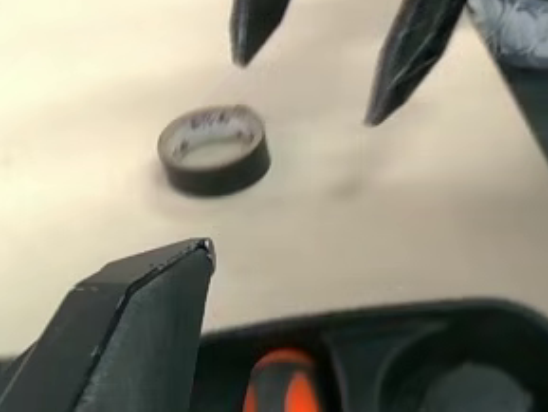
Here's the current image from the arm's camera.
<question>Would pixel <469, 407> be farther from the viewpoint than pixel <131, 207>? Format: JSON</question>
<answer>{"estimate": false}</answer>
<question>Which sits closer to the camera, pixel <73, 395> or pixel <325, 397>, in this frame? Format: JSON</question>
<answer>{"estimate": "pixel <73, 395>"}</answer>
<question>Tell me if pixel <478, 80> is beyond 0.7 meters from the camera. Format: JSON</question>
<answer>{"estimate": false}</answer>
